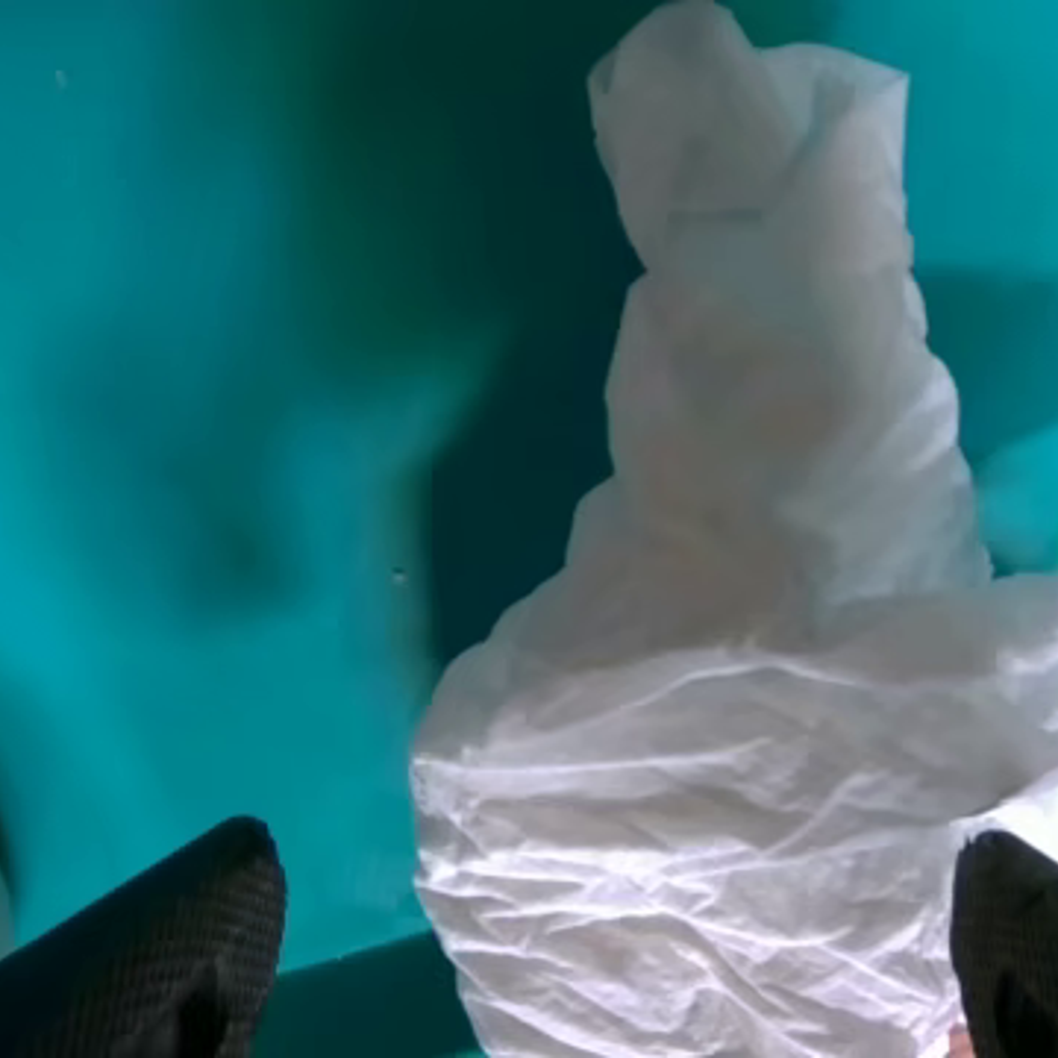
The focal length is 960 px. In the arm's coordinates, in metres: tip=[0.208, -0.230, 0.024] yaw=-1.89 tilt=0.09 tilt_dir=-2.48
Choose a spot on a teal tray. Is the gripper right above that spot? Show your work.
Teal tray: pixel (160, 268)
Spot straight below the gripper: (612, 846)
Error right in the image ≈ -0.043 m
Error up in the image ≈ 0.052 m
Image right, in the arm's axes = (cos(yaw), sin(yaw)) = (cos(-1.89), sin(-1.89)) = (-0.314, -0.949)
Image up, in the arm's axes = (-sin(yaw), cos(yaw)) = (0.949, -0.314)
Move = error right * image right + error up * image up = -0.043 * (-0.314, -0.949) + 0.052 * (0.949, -0.314) = (0.063, 0.024) m
Goal = tip + move = (0.208, -0.230) + (0.063, 0.024) = (0.271, -0.206) m
Length of the move = sqrt(0.063^2 + 0.024^2) = 0.067 m
Lined up (within 0.02 m)? 0.067 >= 0.02, so no
